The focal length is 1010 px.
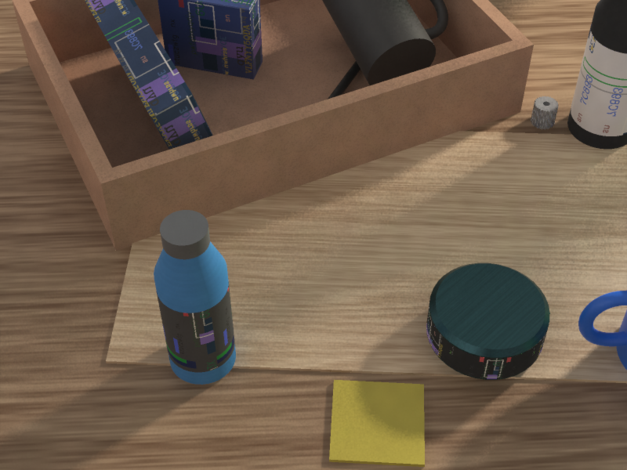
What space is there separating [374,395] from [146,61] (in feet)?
1.043

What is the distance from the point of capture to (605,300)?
0.673 m

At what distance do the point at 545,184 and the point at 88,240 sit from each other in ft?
1.238

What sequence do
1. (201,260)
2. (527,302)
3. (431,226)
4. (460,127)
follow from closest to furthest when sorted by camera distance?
(201,260), (527,302), (431,226), (460,127)

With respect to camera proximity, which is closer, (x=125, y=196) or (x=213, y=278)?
(x=213, y=278)

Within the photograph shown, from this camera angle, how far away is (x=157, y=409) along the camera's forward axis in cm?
69.8

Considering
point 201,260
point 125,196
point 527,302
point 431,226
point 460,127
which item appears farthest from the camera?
point 460,127

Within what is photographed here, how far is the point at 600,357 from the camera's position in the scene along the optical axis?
28.47 inches

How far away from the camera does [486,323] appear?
70.0cm

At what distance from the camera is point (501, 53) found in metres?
0.842

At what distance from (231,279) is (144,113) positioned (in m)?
0.211

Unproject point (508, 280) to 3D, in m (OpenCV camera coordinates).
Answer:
(0.140, 0.032, 0.726)

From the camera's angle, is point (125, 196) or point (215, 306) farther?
point (125, 196)

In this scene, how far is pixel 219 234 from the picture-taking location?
80.4 centimetres

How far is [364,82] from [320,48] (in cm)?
6.5

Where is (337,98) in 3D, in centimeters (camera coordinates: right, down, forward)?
(1.9, -10.9, 80.4)

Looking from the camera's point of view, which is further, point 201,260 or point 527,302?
point 527,302

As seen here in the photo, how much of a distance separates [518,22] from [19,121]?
0.488 metres

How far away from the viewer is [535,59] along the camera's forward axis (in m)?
0.957

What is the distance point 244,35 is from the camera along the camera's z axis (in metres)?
0.897

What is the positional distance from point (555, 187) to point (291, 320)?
10.16 inches

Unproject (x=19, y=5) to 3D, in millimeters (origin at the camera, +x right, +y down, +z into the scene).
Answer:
(-259, -203, 890)

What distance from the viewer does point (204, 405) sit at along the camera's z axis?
700 mm
